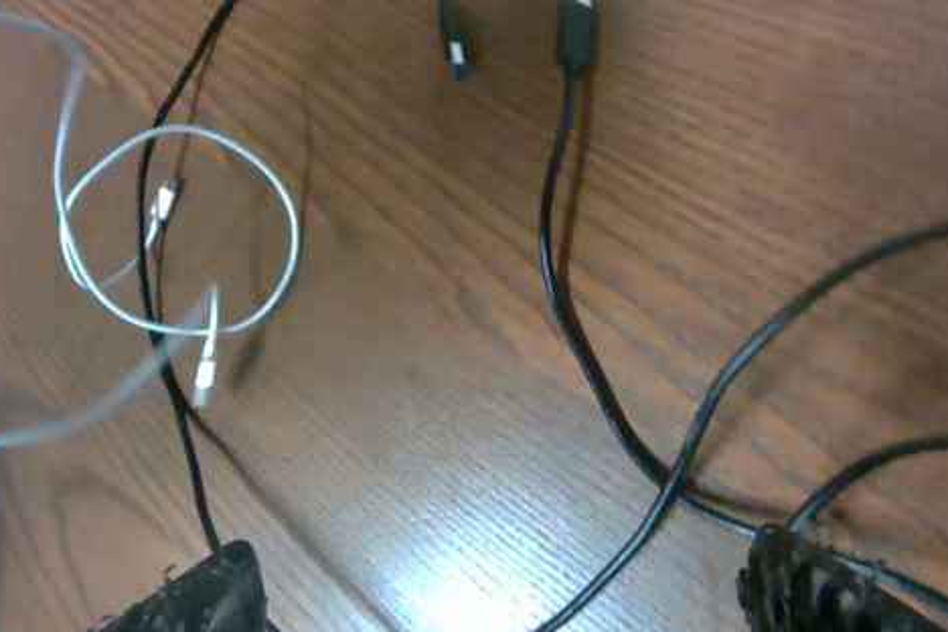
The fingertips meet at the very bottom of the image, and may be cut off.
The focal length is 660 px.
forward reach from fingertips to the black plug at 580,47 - 24 centimetres
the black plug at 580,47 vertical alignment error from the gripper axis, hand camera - up 8 centimetres
